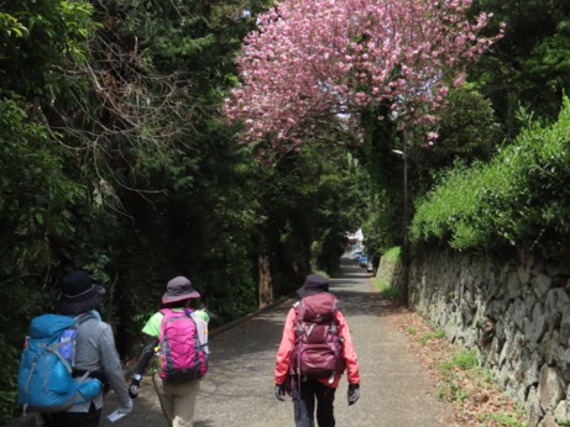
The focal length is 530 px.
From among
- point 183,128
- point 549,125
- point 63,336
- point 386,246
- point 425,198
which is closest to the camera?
point 63,336

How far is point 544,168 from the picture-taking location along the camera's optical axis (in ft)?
14.9

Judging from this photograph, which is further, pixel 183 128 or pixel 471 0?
pixel 471 0

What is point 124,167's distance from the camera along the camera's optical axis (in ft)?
29.8

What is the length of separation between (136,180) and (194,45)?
2587 millimetres

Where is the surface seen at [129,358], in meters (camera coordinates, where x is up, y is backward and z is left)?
(-2.67, -9.67, 2.84)

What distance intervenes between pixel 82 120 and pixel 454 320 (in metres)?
7.30

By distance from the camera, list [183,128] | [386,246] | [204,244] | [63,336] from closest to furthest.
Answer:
[63,336] → [183,128] → [204,244] → [386,246]

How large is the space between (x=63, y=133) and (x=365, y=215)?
31994mm

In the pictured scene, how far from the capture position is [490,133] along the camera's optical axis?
16.0m

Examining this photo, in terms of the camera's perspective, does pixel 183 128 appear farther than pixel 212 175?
No

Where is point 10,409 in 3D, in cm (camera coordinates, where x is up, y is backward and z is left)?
(-211, -569, 294)

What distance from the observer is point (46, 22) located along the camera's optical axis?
3.86m

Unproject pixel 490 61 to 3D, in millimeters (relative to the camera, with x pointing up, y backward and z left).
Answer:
(5075, -17651, -6860)

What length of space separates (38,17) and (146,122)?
4427 mm

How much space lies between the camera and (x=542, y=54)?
50.8ft

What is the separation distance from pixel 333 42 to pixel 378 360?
9100mm

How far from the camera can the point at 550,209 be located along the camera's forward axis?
452 centimetres

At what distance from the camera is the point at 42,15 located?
391 centimetres

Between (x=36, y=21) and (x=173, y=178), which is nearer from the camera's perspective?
(x=36, y=21)

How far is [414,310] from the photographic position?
1605cm

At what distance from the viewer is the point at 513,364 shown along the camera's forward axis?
6.06 m

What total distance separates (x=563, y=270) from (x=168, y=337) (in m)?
3.71
